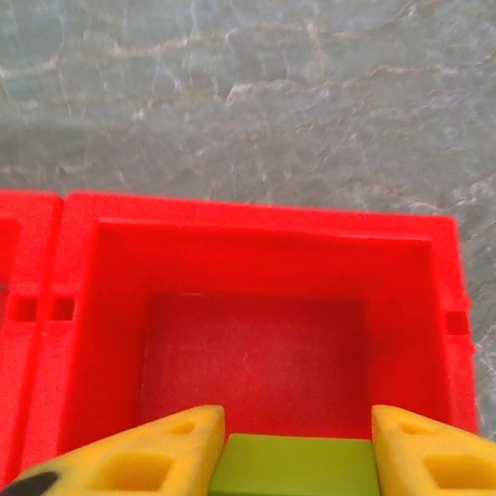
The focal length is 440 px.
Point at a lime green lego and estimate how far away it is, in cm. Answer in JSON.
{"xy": [280, 485], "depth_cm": 7.4}
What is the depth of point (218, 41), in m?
0.244
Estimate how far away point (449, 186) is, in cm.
23.4
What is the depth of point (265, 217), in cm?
13.1
